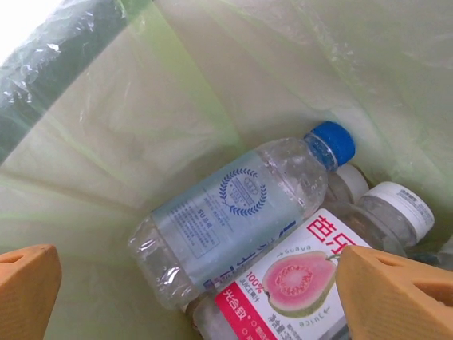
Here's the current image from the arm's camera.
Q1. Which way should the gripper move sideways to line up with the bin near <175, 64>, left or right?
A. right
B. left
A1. B

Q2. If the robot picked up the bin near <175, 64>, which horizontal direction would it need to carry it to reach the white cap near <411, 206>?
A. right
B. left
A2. A

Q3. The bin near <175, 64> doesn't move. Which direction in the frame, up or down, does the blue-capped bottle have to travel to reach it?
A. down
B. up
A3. B

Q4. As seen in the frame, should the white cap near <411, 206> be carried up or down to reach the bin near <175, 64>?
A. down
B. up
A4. B

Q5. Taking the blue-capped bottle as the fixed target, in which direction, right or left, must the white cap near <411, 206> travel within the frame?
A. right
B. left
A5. B

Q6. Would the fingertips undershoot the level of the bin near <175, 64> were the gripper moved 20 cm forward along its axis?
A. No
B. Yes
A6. A

